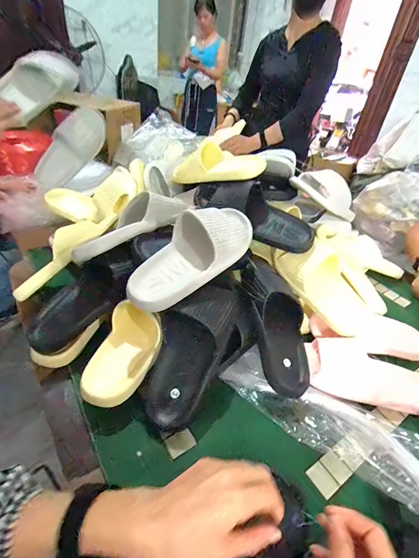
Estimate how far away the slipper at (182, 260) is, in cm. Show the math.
Edge pixels: (236, 209), (138, 307)
True span across the view ≈ 23.9 cm
Span in the image = √((236 − 138)² + (307 − 209)²) = 139 px
Focal length ≈ 290 px
Distance = focal length × true span ÷ span in the image = 290 × 23.9 ÷ 139 = 49.9 cm
